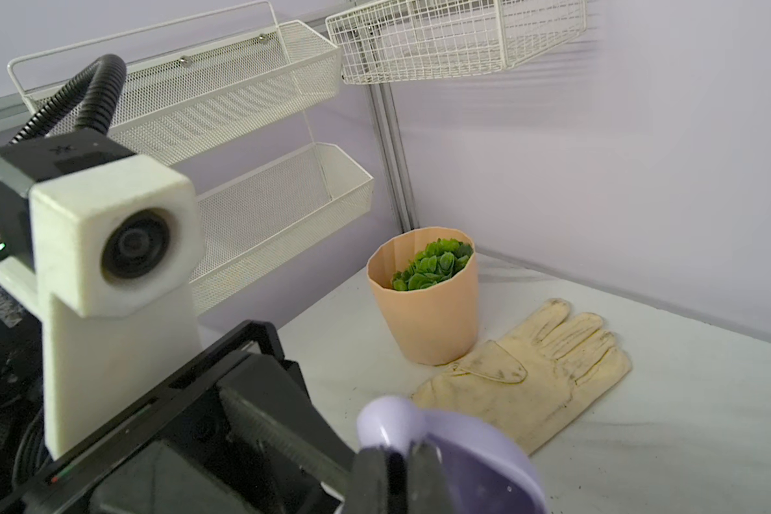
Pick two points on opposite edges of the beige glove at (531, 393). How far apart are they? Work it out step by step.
Actual size ≈ 12.1 cm
Edge pixels: (495, 342), (558, 431)
Apparent size = √((558 - 495)² + (431 - 342)²) = 109 px
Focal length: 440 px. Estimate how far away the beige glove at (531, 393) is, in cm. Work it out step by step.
Distance = focal length × actual size / apparent size = 440 × 12.1 / 109 = 48.8 cm
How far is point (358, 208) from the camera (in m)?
0.64
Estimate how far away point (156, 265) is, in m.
0.12
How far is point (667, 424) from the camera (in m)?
0.41
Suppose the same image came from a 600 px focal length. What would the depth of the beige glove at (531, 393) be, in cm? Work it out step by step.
Distance = focal length × actual size / apparent size = 600 × 12.1 / 109 = 66.6 cm
